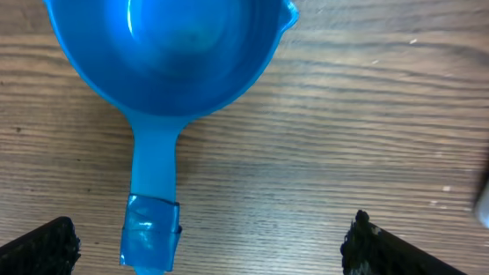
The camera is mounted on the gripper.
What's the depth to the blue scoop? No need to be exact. roughly 0.15 meters
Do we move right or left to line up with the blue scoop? left
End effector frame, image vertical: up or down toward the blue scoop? up
